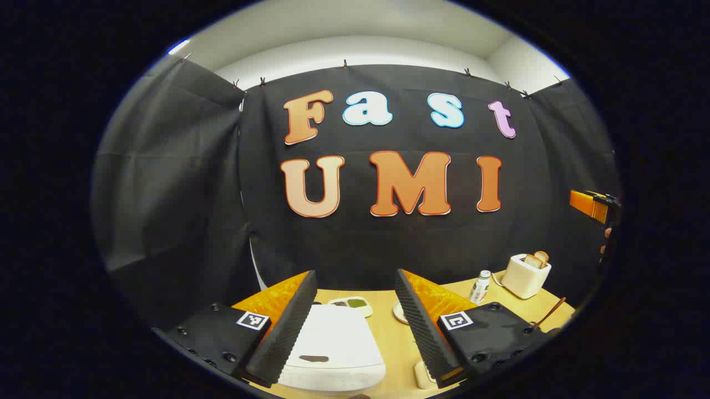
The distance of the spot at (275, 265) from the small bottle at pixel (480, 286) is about 99cm.
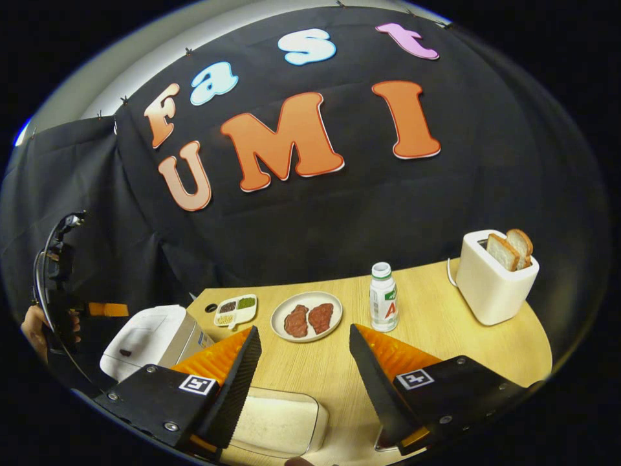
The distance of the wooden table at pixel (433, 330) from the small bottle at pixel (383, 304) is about 16cm.
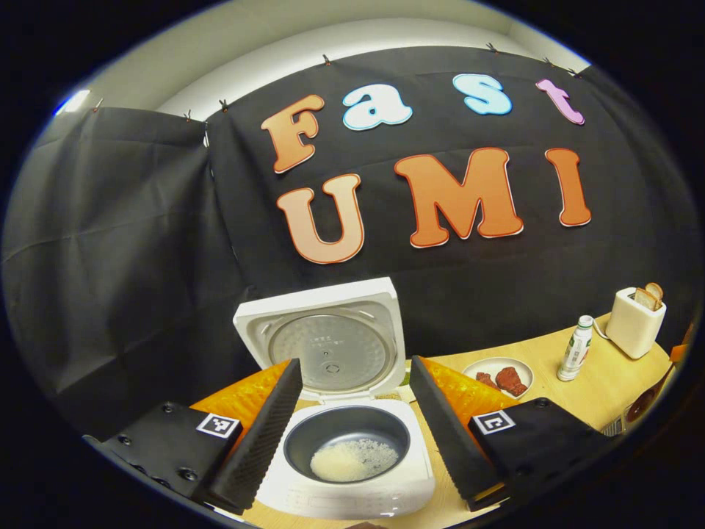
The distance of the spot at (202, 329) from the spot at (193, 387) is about 26cm.
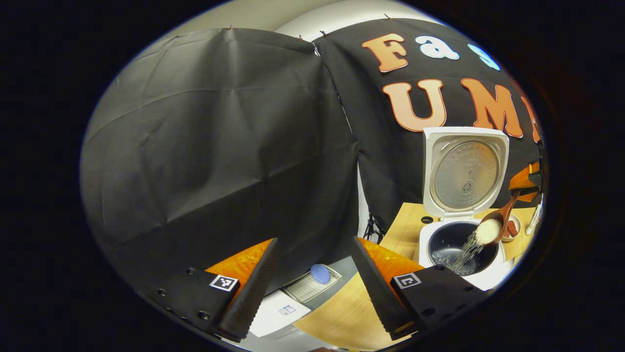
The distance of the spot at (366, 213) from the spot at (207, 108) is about 122cm.
